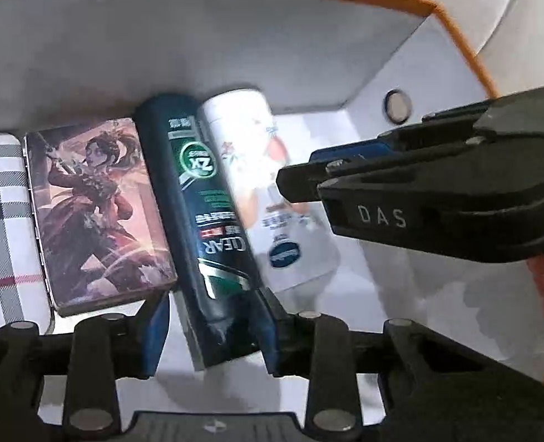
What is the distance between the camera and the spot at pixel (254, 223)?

around 19.8 cm

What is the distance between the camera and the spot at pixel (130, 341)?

around 9.6 cm

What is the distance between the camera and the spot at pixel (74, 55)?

around 15.1 cm

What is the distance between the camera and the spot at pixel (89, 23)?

around 13.9 cm

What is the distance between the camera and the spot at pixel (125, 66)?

around 17.1 cm

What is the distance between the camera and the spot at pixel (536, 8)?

around 29.9 cm

